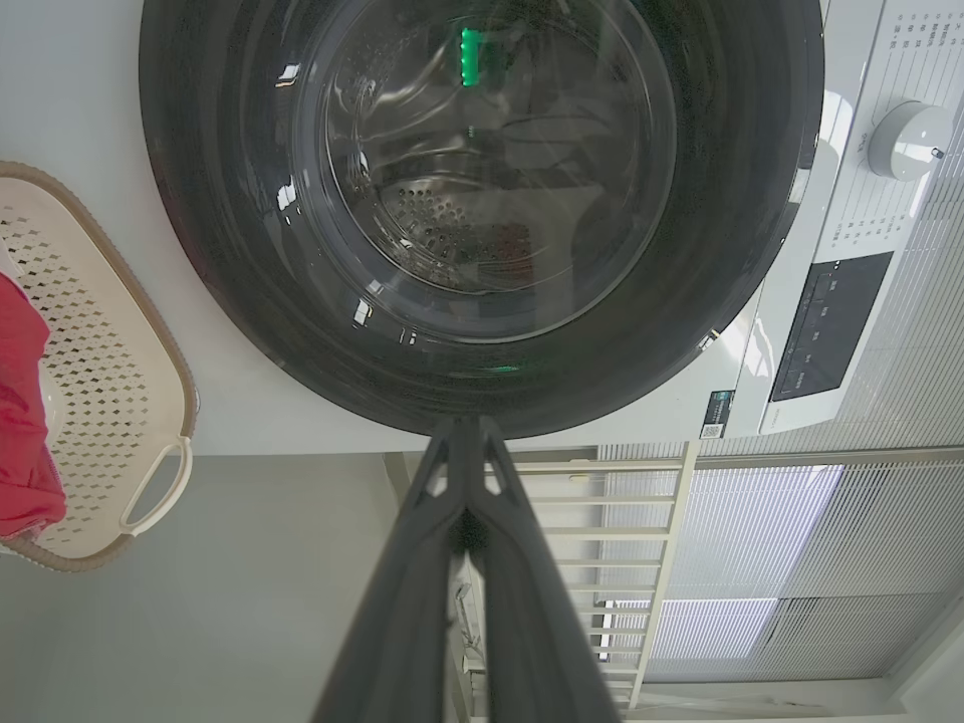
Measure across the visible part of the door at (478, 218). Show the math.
Physical size: about 47.9 cm
Opposite edges: (170, 218), (788, 218)
Size in the image = 788 - 170 = 618 px
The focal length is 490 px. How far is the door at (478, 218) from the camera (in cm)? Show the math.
Depth = focal length * physical size / size in the image = 490 * 47.9 / 618 = 38.0 cm
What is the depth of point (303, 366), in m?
0.460
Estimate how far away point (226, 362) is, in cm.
50.6
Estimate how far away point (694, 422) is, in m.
0.484
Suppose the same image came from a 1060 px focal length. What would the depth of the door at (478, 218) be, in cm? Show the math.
Depth = focal length * physical size / size in the image = 1060 * 47.9 / 618 = 82.2 cm
